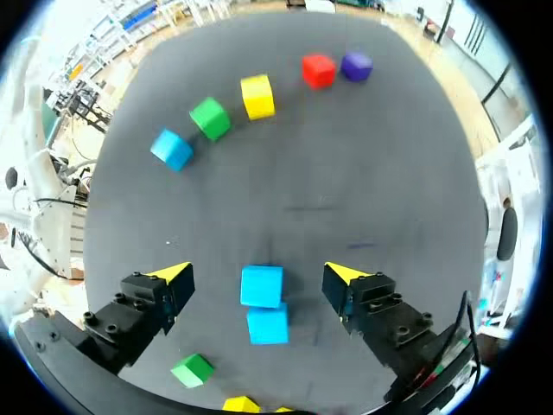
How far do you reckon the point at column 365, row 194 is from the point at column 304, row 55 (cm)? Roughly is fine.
22
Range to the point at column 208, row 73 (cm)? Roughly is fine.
22
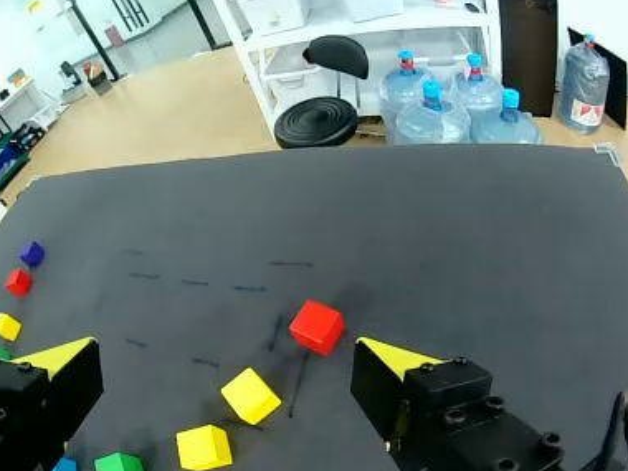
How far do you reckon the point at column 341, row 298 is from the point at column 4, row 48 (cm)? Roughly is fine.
476
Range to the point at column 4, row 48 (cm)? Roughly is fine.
245
